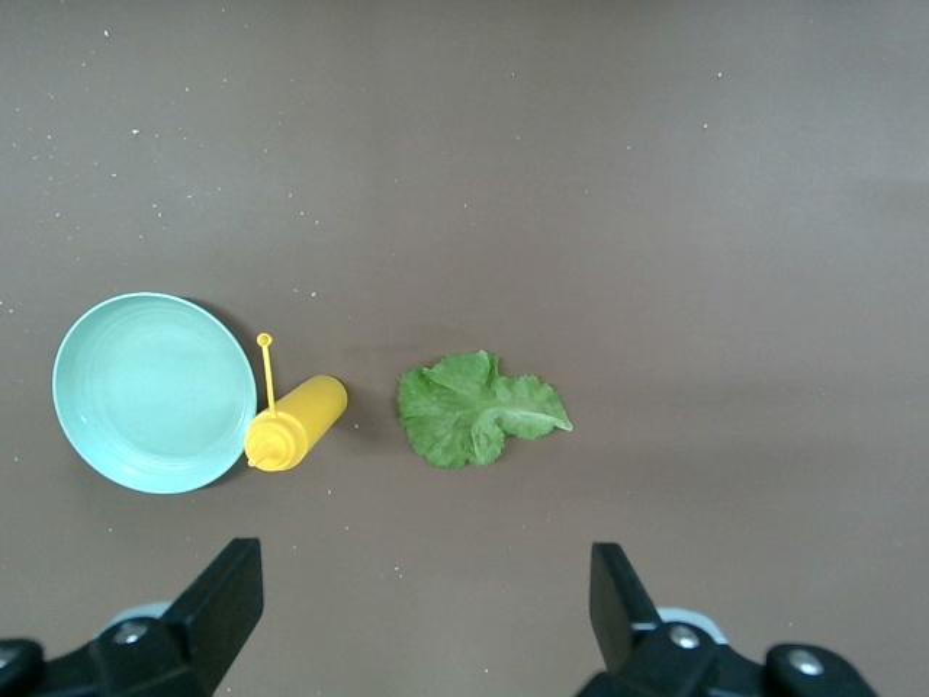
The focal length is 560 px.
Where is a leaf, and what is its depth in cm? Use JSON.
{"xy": [462, 407], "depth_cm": 54.9}
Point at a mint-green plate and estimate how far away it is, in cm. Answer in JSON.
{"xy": [153, 381], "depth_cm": 55.4}
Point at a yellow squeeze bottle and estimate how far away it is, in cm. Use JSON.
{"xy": [282, 434], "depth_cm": 40.8}
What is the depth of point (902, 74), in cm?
50.4
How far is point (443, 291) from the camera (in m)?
0.541
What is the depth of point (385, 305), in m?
0.544
